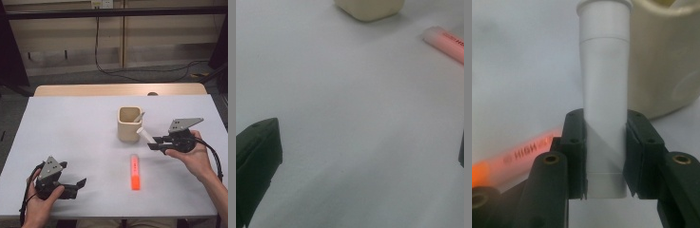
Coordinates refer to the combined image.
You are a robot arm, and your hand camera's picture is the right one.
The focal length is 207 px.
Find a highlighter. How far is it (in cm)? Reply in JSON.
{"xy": [498, 166], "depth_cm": 16.5}
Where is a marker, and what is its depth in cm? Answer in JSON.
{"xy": [604, 85], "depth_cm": 9.1}
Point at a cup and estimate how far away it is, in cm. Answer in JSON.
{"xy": [682, 52], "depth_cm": 13.5}
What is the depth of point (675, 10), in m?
0.114
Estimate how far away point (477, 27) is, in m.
0.334
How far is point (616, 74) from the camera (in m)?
0.091
